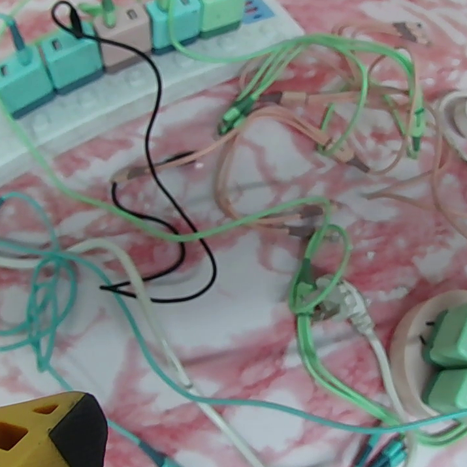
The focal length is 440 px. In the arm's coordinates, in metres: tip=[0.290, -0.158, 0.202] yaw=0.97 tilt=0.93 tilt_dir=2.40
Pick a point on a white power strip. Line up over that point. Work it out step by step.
White power strip: pixel (161, 81)
Going straight down, the gripper lands at: (215, 406)
Error right in the image ≈ -0.055 m
Error up in the image ≈ 0.230 m
Image right, in the arm's axes = (cos(yaw), sin(yaw)) = (cos(0.97), sin(0.97)) = (0.565, 0.825)
Image up, in the arm's axes = (-sin(yaw), cos(yaw)) = (-0.825, 0.565)
Move = error right × image right + error up × image up = -0.055 × (0.565, 0.825) + 0.230 × (-0.825, 0.565) = (-0.221, 0.085) m
New position = tip + move = (0.290, -0.158) + (-0.221, 0.085) = (0.069, -0.073) m
Distance to move = √((-0.221)² + 0.085²) = 0.237 m
Lined up before moving (within 0.02 m)? 0.237 ≥ 0.02, so no
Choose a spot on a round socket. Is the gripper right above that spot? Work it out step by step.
Round socket: pixel (412, 332)
Going straight down, the gripper lands at: (215, 406)
Error right in the image ≈ 0.131 m
Error up in the image ≈ 0.046 m
Image right, in the arm's axes = (cos(yaw), sin(yaw)) = (cos(0.97), sin(0.97)) = (0.565, 0.825)
Image up, in the arm's axes = (-sin(yaw), cos(yaw)) = (-0.825, 0.565)
Move = error right × image right + error up × image up = 0.131 × (0.565, 0.825) + 0.046 × (-0.825, 0.565) = (0.036, 0.134) m
New position = tip + move = (0.290, -0.158) + (0.036, 0.134) = (0.326, -0.024) m
Distance to move = √(0.036² + 0.134²) = 0.139 m
Lined up (within 0.02 m)? 0.139 ≥ 0.02, so no
